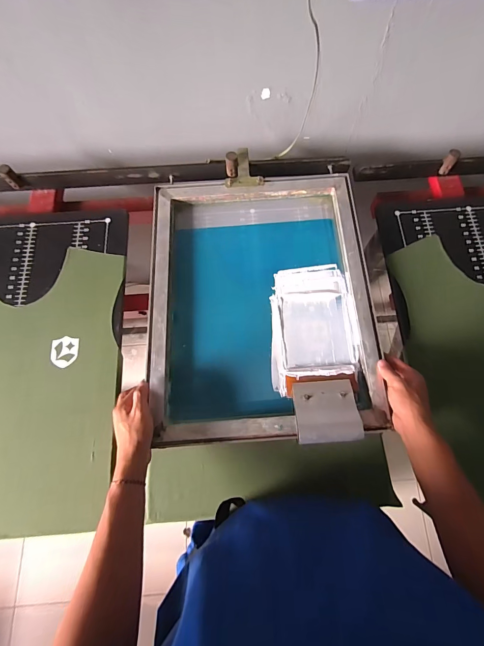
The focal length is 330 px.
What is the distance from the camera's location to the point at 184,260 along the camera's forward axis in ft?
2.200

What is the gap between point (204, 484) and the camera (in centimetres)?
58.7

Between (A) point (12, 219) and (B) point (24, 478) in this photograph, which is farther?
(A) point (12, 219)

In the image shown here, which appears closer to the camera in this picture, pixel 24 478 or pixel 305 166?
pixel 24 478

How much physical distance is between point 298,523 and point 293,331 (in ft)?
0.994

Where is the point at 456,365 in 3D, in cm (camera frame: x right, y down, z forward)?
(43.8, 8.2, 65.2)

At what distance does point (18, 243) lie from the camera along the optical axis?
28.01 inches

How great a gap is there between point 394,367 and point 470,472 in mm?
260

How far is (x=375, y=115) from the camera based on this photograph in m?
0.695

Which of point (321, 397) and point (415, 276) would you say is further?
point (415, 276)

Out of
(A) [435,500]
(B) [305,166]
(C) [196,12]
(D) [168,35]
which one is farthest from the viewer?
(B) [305,166]

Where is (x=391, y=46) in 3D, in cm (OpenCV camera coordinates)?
(27.4, -50.6, 53.9)

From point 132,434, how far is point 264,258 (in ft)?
1.295

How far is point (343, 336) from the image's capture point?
616mm

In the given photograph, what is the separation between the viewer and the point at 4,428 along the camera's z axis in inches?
24.36

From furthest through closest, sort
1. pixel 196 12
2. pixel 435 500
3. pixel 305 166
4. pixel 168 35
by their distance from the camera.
pixel 305 166 → pixel 168 35 → pixel 196 12 → pixel 435 500

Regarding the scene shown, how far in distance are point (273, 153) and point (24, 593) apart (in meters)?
1.892

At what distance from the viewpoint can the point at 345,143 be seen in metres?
0.780

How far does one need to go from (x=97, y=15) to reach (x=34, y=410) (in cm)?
69.4

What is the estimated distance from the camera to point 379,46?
0.539 metres

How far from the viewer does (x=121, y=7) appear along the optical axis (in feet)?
1.659

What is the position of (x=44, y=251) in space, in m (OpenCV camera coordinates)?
(-0.421, -0.157, 0.712)

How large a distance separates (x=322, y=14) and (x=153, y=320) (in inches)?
23.46
